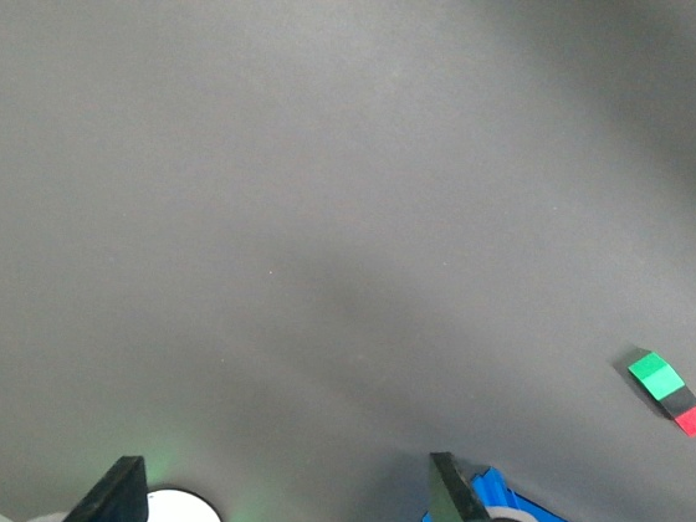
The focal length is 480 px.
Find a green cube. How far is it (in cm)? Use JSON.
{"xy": [651, 369], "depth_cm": 59.4}
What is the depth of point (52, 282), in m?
0.640
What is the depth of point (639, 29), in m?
0.475
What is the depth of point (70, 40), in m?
0.532
